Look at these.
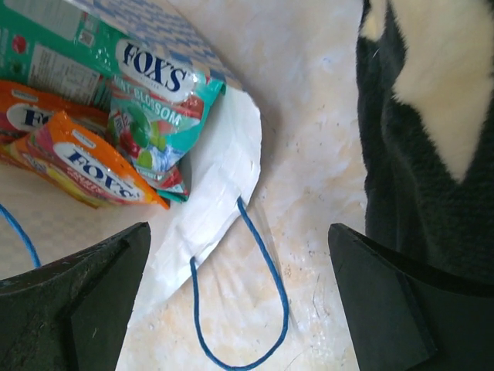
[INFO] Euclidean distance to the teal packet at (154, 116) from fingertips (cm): 16.2
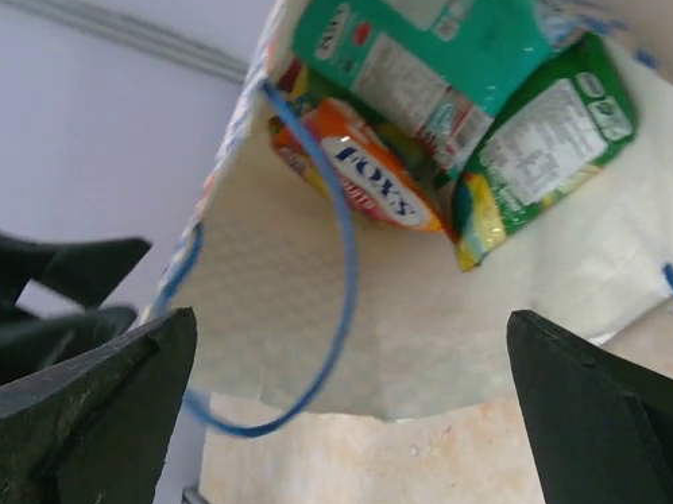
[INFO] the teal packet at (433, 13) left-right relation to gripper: right
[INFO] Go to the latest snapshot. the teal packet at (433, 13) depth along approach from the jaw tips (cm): 25.7
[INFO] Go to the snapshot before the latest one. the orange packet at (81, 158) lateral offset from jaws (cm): left: 15.6
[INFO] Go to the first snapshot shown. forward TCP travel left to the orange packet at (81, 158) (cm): 12.9
